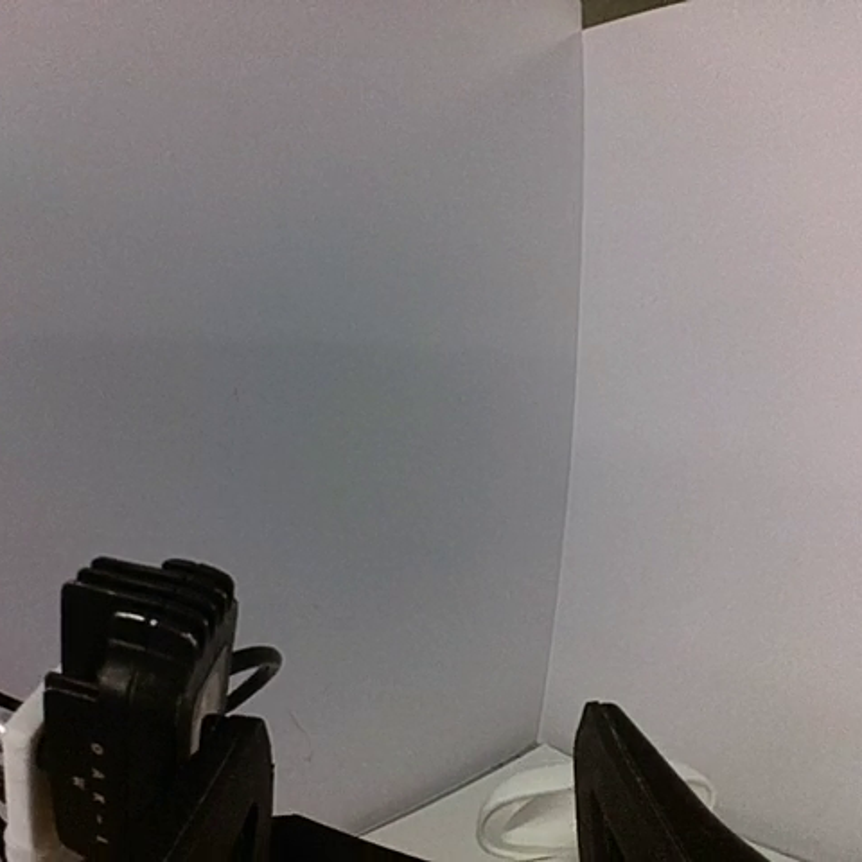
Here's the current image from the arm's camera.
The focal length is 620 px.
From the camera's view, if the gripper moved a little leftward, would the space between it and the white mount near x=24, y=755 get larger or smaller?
smaller

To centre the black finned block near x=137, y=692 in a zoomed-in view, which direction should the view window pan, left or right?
left

